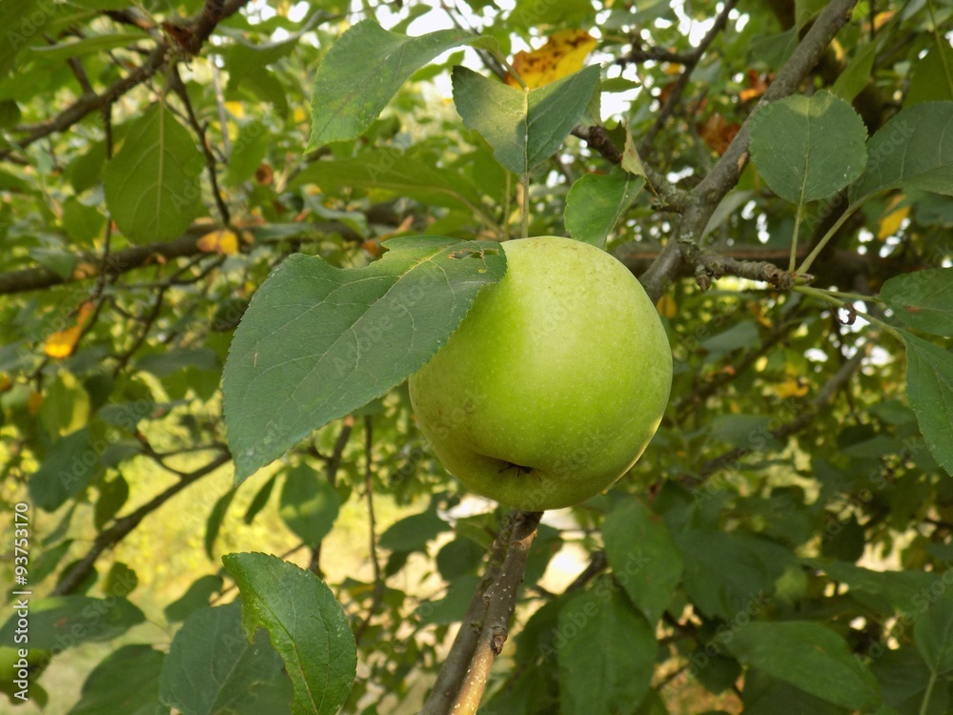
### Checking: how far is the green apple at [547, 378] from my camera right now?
267 mm

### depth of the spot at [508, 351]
268 mm

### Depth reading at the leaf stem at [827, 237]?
307 mm

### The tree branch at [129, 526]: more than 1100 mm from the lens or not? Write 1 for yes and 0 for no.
0

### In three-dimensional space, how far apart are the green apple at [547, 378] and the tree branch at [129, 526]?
341 mm

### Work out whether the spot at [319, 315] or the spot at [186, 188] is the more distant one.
The spot at [186, 188]

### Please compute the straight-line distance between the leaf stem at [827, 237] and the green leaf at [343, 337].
155 mm

